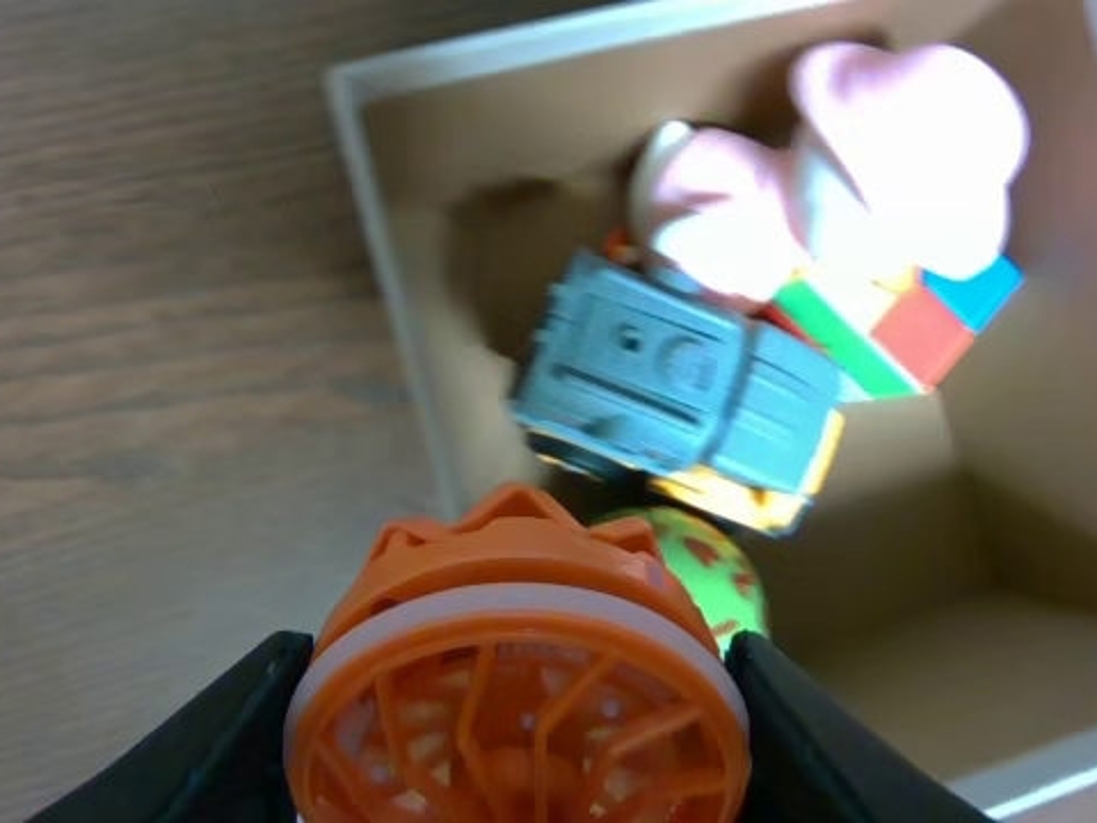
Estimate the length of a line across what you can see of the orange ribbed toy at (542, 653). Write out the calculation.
Physical size: about 4.2 cm
Edge pixels: (316, 653), (716, 653)
Size in pixels = 716 - 316 = 400 px
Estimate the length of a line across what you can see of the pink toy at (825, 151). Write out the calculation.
Physical size: about 5.6 cm
Edge pixels: (813, 48), (841, 273)
Size in pixels = sqrt((841 - 813)^2 + (273 - 48)^2) = 227 px
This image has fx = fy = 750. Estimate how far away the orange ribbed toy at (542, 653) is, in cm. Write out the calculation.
Distance = focal length * physical size / size in pixels = 750 * 4.2 / 400 = 7.9 cm
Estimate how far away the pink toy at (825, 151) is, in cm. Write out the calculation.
Distance = focal length * physical size / size in pixels = 750 * 5.6 / 227 = 18.5 cm
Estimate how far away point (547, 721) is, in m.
0.07
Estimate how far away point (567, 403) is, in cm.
18.6
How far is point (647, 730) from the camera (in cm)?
7.6
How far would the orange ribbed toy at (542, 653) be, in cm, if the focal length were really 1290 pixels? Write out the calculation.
Distance = focal length * physical size / size in pixels = 1290 * 4.2 / 400 = 13.5 cm
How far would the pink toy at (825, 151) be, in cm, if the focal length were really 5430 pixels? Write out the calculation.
Distance = focal length * physical size / size in pixels = 5430 * 5.6 / 227 = 134.0 cm
